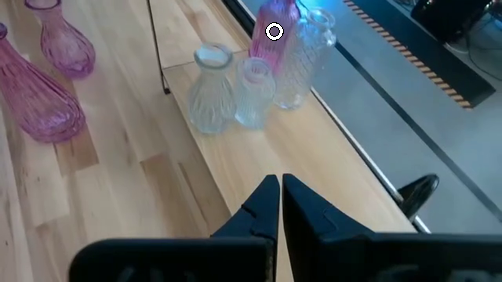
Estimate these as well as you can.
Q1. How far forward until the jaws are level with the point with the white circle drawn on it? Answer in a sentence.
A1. Projected onto the approach axis, the distance from the fingertips to the point with the white circle drawn on it comes to 27.1cm.

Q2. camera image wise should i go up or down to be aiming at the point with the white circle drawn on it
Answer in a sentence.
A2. The gripper, to aim squarely at the point with the white circle drawn on it, must move in the image up.

